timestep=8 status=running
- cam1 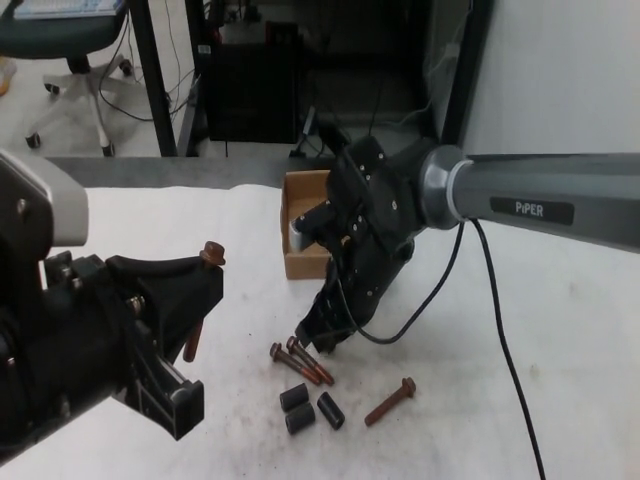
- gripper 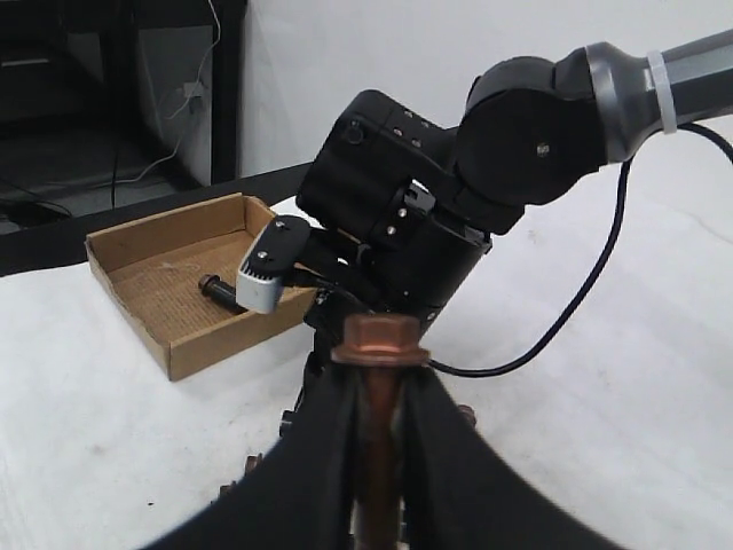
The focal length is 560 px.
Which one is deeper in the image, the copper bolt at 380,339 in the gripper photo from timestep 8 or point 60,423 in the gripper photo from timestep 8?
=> point 60,423 in the gripper photo from timestep 8
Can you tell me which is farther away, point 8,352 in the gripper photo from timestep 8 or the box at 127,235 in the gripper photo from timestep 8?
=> the box at 127,235 in the gripper photo from timestep 8
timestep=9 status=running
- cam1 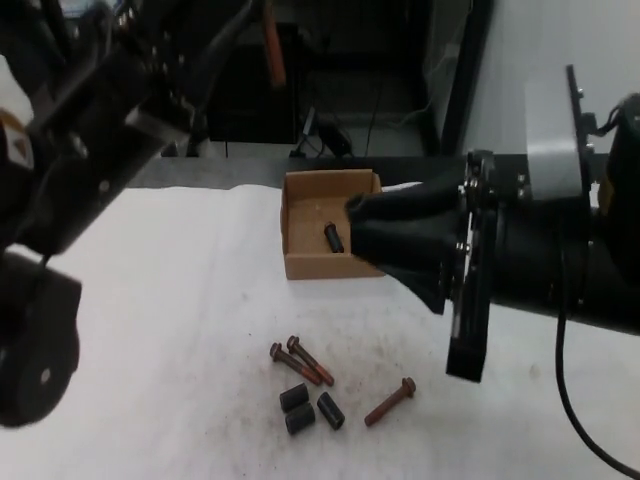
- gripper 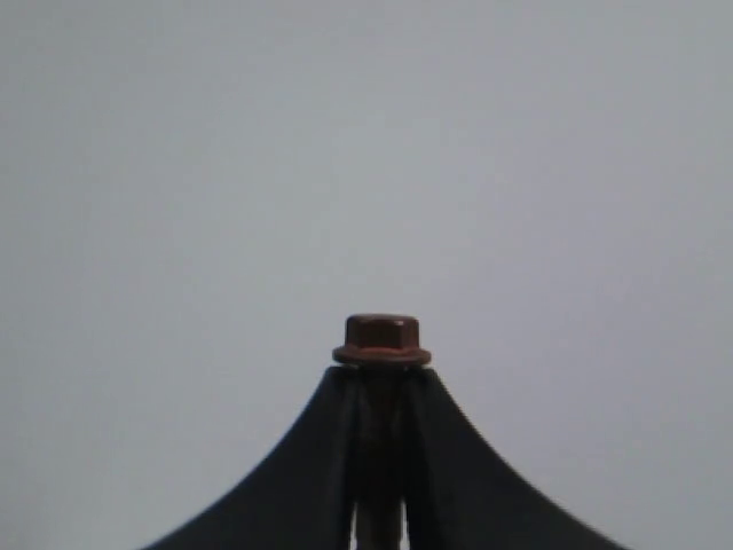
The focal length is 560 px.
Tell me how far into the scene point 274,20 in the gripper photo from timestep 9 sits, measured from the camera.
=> 43.6 cm
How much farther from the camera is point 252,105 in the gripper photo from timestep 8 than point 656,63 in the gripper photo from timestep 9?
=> 101.6 cm
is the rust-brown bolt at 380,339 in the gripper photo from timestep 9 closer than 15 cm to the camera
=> yes
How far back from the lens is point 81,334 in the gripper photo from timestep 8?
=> 44.6 cm
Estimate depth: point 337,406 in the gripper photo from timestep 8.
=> 9.6 cm
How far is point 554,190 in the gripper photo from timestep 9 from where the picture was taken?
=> 41.9 cm
